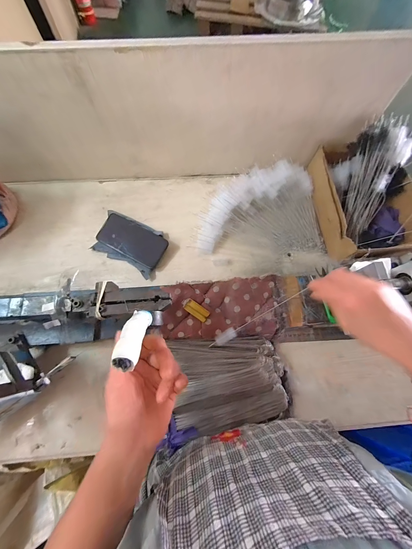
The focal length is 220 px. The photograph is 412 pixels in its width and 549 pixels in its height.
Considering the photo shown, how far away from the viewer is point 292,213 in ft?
1.755

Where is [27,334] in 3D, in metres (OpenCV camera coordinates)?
(-0.333, 0.113, 0.410)

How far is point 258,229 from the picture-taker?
53.1cm

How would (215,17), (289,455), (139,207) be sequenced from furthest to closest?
(215,17)
(139,207)
(289,455)

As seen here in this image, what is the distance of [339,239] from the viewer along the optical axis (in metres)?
0.472

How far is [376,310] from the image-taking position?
0.792 ft

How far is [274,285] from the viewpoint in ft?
1.461

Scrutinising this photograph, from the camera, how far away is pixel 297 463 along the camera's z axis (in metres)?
0.229

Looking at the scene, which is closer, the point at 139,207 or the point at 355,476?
the point at 355,476

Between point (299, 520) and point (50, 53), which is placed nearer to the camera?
point (299, 520)

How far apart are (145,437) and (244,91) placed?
1.872ft

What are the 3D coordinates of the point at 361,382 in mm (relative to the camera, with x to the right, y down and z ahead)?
(320, 220, 451)

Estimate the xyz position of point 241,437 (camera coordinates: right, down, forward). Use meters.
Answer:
(0.047, 0.214, 0.289)

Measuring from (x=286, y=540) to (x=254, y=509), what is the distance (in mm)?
36

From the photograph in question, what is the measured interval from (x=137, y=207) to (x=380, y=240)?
0.591m

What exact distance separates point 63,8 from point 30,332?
99.78 inches

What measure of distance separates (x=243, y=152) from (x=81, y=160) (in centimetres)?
39.4

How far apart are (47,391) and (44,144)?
1.766ft

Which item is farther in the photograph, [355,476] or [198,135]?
[198,135]

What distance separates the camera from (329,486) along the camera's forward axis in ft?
0.663

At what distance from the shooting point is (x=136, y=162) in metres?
0.533

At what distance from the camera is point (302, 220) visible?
0.533m

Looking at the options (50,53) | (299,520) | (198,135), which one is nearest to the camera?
(299,520)
